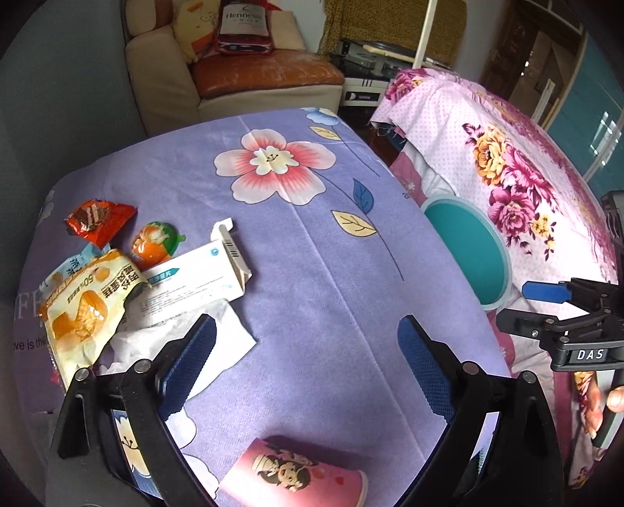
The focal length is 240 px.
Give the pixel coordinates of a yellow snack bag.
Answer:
(83, 308)

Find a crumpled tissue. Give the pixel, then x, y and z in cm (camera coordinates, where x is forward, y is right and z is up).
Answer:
[147,340], at (14.2, -11.7, -6.5)

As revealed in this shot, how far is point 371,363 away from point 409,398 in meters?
0.05

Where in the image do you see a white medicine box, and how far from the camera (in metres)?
(198,273), 0.196 metres

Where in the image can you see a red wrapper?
(99, 219)

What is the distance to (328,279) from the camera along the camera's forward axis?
9.08 inches

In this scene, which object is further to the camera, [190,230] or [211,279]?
[190,230]

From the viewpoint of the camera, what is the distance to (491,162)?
0.39 meters

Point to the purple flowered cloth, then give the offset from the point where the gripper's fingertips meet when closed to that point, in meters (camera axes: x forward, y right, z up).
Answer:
[296,249], offset (0.113, -0.009, 0.039)

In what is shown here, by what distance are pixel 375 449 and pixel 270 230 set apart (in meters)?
0.24

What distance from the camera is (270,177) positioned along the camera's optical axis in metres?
0.29

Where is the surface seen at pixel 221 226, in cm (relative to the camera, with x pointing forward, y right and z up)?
(21.6, -7.9, 2.6)

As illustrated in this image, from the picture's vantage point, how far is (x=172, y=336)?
0.15 m

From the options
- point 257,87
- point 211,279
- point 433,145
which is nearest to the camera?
point 211,279

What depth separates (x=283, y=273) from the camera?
229 millimetres

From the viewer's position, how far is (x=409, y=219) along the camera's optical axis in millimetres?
283

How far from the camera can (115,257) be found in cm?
17.4

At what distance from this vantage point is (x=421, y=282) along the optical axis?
24.0 cm

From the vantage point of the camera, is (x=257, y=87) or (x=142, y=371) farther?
(x=257, y=87)

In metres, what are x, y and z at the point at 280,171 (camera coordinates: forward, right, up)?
(0.300, -0.031, 0.106)

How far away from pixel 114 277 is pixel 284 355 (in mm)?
166

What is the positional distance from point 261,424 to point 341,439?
68 millimetres

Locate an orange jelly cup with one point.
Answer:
[154,244]
